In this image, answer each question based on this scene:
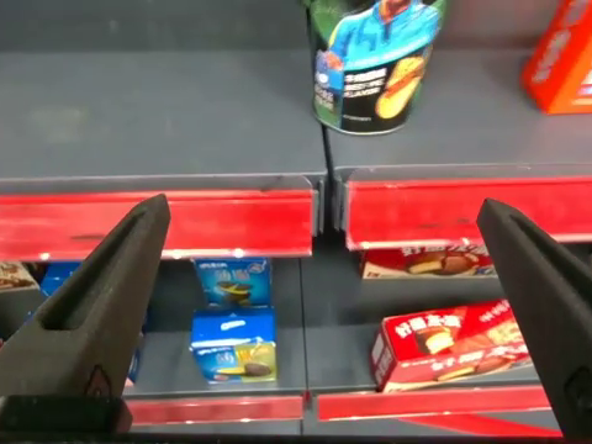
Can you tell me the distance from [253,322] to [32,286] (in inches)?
15.10

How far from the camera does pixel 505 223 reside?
0.11m

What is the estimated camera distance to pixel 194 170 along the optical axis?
22.6 cm

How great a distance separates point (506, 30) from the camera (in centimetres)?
31.3

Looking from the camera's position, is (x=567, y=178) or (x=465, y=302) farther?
(x=465, y=302)

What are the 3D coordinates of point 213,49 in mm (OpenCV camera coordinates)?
(-63, -131, 307)

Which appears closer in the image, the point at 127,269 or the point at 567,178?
the point at 127,269

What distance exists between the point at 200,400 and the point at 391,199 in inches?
17.01

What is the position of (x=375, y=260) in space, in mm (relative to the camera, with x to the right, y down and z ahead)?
(117, 57, 592)

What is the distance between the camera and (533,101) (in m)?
0.26

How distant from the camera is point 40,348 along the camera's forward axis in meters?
0.07

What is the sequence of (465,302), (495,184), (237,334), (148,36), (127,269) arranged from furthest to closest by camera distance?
(465,302) → (237,334) → (148,36) → (495,184) → (127,269)

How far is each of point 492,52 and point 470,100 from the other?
0.220 feet

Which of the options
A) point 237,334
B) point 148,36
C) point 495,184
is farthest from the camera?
point 237,334

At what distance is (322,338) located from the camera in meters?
0.57

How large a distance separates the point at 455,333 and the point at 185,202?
1.227 ft

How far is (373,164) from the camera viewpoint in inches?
8.91

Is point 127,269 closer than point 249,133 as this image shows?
Yes

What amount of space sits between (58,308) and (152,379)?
1.700 feet

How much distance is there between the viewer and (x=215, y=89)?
0.27 meters

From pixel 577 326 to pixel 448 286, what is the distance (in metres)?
0.57

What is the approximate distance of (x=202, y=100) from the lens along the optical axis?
0.875ft

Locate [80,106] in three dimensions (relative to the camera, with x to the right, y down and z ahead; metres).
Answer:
(-0.141, -0.076, 0.263)
